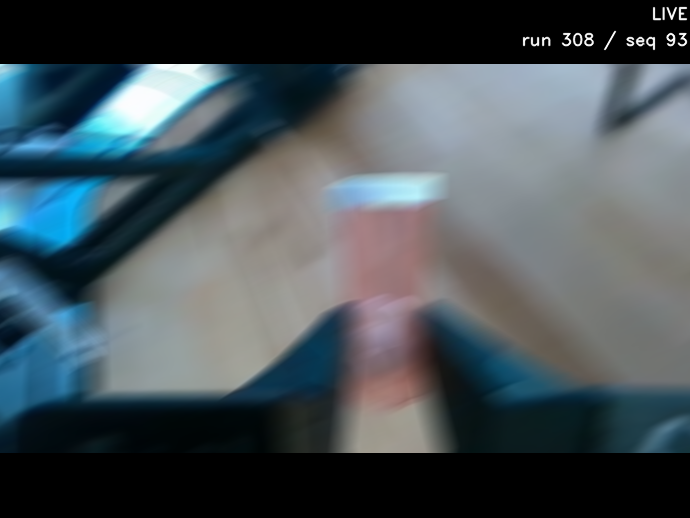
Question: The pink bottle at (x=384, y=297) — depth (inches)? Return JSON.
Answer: {"answer_in": 3.7}

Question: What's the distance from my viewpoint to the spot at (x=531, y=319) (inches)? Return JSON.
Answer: {"answer_in": 8.8}

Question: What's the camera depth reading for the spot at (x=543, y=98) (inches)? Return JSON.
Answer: {"answer_in": 11.0}

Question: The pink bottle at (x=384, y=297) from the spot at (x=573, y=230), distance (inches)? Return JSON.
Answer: {"answer_in": 7.9}

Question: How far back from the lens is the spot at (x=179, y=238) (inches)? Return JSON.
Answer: {"answer_in": 16.2}

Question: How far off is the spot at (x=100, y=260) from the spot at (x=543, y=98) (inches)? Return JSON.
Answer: {"answer_in": 19.7}

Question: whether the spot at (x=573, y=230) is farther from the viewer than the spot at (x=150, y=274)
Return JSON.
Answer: {"answer": false}

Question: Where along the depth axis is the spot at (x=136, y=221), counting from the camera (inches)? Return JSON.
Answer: {"answer_in": 17.2}

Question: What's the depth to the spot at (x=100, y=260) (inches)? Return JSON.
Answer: {"answer_in": 17.2}

